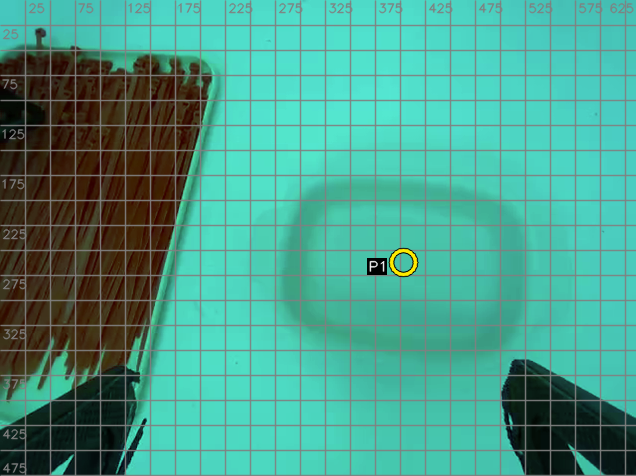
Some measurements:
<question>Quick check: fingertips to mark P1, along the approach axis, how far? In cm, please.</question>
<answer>22 centimeters</answer>
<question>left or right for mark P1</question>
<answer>Right</answer>
